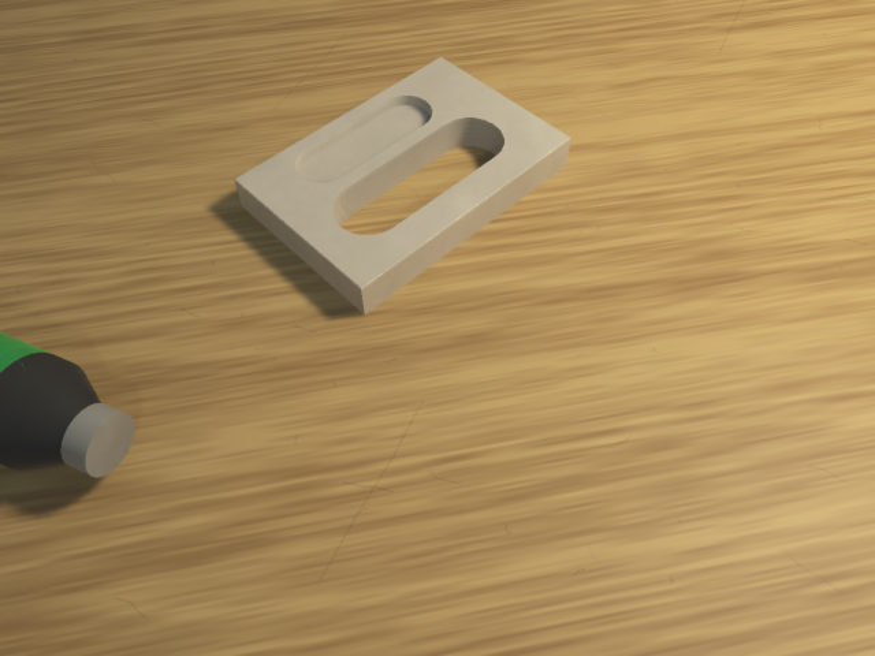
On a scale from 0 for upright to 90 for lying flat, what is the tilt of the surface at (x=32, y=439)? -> Approx. 35°
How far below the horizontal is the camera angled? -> Approx. 55°
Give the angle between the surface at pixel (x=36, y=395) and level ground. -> Approx. 29°
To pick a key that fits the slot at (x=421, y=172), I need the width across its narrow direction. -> Approx. 41mm
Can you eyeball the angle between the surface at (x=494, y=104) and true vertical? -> Approx. 90°
